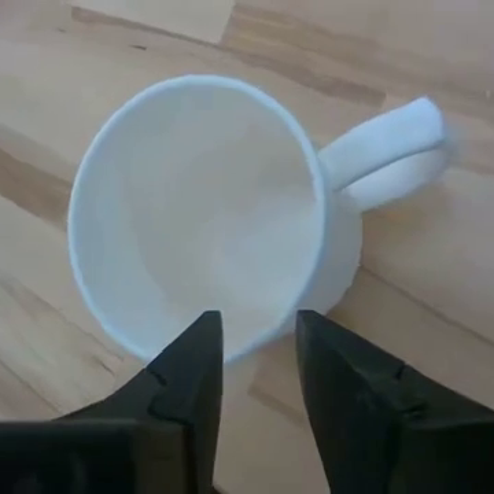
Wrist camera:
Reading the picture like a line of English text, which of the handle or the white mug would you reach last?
the handle
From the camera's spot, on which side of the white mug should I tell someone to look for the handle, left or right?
right
